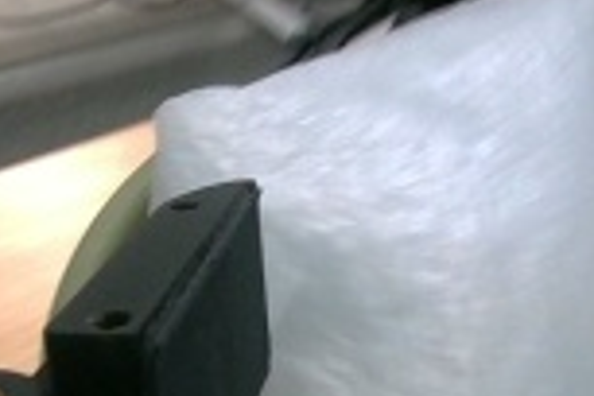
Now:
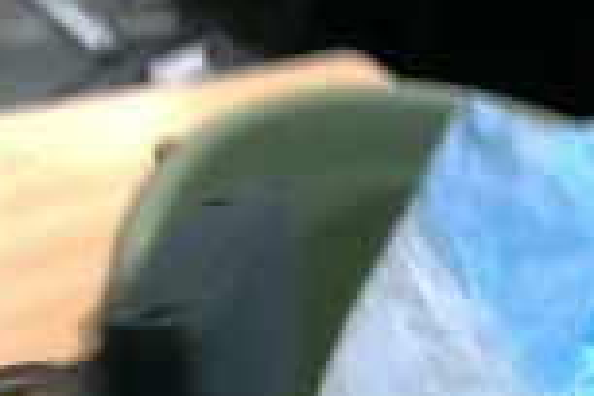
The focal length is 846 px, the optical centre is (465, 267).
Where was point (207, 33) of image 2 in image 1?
[398, 4]
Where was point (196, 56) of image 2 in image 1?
[383, 29]
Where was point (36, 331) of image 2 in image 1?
hidden
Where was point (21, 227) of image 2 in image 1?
hidden
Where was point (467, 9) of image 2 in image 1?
out of view
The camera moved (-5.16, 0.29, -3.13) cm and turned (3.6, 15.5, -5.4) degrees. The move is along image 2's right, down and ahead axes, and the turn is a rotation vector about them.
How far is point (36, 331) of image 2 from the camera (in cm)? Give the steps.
Same point in image 1: hidden, so can't triangulate
Estimated depth ≈ 40.1 cm
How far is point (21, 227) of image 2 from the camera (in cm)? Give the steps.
Same point in image 1: hidden, so can't triangulate
Estimated depth ≈ 45.0 cm
